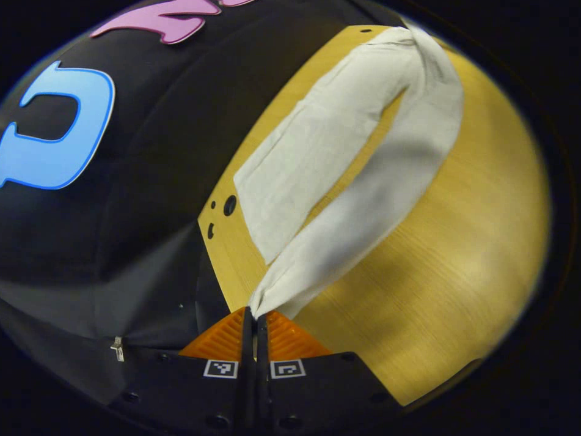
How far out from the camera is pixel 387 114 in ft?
0.776

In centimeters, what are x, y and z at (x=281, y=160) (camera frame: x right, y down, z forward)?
(-1.4, -12.9, 37.1)

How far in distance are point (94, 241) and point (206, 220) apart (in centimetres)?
34.6

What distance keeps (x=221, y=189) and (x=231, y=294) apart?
1.067ft

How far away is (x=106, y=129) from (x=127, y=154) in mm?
86

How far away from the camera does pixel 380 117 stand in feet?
0.801

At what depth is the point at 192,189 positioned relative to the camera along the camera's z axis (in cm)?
49.1

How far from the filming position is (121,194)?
31.9cm

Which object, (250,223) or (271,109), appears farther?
(271,109)

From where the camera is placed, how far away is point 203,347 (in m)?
0.073

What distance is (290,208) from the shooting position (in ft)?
1.063

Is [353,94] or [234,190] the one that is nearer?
[353,94]

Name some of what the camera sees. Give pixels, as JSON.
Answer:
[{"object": "light wooden table", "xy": [464, 254]}]

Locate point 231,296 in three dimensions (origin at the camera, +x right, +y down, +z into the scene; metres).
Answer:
(-0.118, 0.191, 0.369)

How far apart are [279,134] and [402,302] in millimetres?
413

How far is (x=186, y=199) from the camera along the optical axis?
0.495m

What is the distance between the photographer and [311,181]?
308mm
